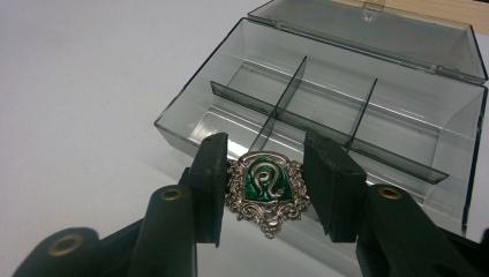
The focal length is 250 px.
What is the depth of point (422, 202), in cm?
16.8
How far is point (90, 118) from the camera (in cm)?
23.1
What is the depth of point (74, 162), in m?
0.210
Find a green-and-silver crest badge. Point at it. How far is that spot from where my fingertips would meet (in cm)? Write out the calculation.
Where the fingertips would meet: pixel (263, 152), depth ≈ 11.2 cm
Green-and-silver crest badge: pixel (266, 199), depth ≈ 8.9 cm
Forward = object depth - fingertip depth = 8.9 - 11.2 = -2.3 cm
Right of the fingertips ≈ -0.1 cm
Down from the fingertips ≈ 1.5 cm
Distance = √(forward² + right² + down²) = √((-2.3)² + (-0.1)² + 1.5²) = 2.7 cm
